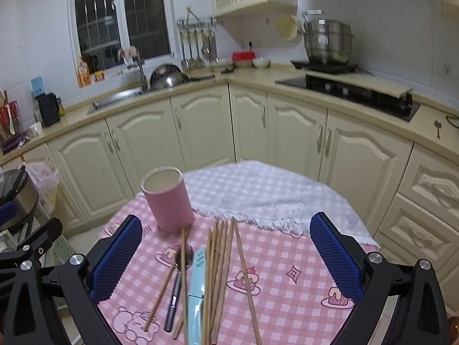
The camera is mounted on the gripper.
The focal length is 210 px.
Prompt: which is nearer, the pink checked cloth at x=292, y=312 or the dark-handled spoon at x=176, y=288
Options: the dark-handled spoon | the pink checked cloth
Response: the pink checked cloth

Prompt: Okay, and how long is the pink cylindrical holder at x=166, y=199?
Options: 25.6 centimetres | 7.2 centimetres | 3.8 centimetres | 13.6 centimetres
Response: 13.6 centimetres

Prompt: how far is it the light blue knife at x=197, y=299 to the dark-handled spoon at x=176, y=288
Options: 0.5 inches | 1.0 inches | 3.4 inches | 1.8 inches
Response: 1.8 inches

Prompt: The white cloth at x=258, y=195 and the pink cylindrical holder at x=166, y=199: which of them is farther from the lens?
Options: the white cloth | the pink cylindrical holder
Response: the white cloth

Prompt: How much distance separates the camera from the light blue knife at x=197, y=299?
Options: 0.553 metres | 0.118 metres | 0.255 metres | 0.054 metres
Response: 0.255 metres

